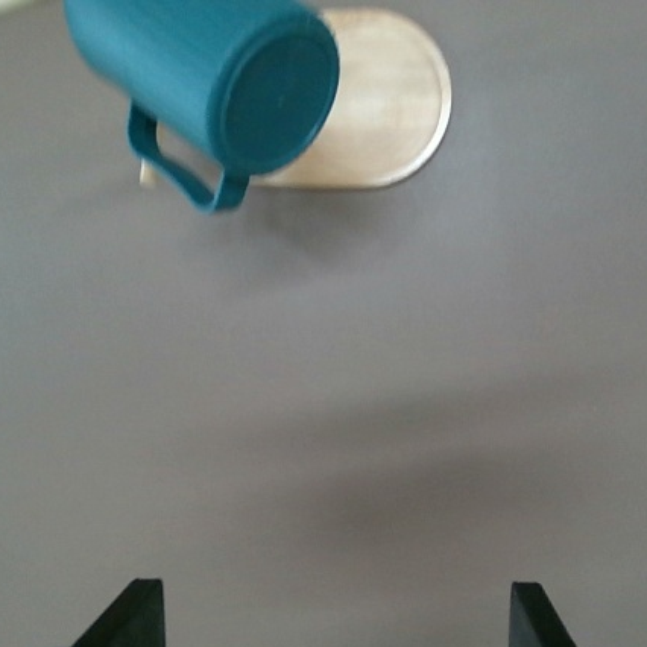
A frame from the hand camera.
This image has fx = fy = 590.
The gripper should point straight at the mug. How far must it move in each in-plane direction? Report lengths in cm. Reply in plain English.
Centering the claw on the mug means moving it 4.3 centimetres to the left and 17.1 centimetres up.

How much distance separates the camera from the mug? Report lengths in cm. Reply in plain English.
The mug appears at a camera distance of 22.7 centimetres.

